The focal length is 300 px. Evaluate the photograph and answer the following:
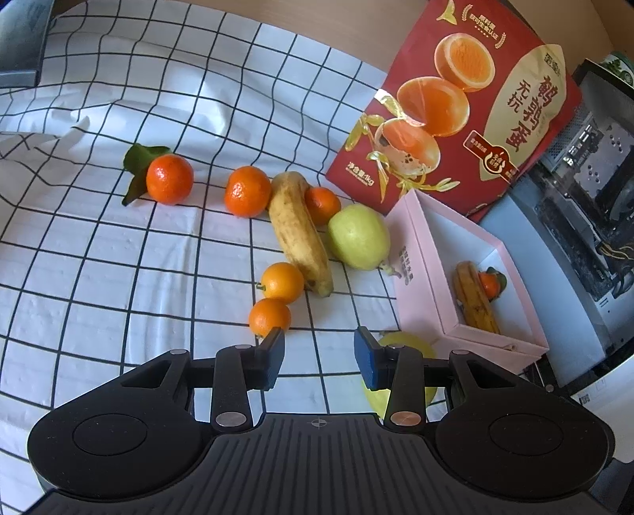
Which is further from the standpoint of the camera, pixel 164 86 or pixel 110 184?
pixel 164 86

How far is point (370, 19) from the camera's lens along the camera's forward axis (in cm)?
27.8

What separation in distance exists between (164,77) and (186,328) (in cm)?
26.7

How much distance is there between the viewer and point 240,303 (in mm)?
221

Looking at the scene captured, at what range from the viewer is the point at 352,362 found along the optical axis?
0.231 meters

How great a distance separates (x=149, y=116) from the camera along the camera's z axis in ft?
0.819

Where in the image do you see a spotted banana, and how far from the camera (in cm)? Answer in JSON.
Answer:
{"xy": [299, 234], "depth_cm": 25.0}

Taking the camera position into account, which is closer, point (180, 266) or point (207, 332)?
point (207, 332)

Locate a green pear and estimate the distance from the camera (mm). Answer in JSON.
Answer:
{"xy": [359, 237], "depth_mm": 268}

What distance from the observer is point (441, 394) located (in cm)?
24.6

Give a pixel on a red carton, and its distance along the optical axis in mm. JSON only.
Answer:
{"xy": [468, 111], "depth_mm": 285}

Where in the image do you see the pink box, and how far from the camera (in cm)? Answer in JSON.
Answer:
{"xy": [420, 273], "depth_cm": 27.7}

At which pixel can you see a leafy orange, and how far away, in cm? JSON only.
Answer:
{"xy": [490, 284], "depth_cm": 36.6}

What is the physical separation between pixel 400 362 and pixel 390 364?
11mm

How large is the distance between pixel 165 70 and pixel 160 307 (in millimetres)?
253

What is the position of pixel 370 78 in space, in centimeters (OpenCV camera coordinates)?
(7.2, -24.8, 34.3)

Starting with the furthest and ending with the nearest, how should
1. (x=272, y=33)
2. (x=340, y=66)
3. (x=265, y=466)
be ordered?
1. (x=340, y=66)
2. (x=272, y=33)
3. (x=265, y=466)

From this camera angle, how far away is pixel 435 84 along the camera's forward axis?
27.3 centimetres

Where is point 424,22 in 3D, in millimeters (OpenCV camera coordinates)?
(118, -265, 233)

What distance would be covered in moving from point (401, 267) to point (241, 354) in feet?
0.803

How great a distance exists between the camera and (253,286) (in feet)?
0.776

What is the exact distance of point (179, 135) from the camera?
0.269 m

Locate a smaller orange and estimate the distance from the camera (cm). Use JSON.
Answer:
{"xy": [322, 205], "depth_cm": 29.4}
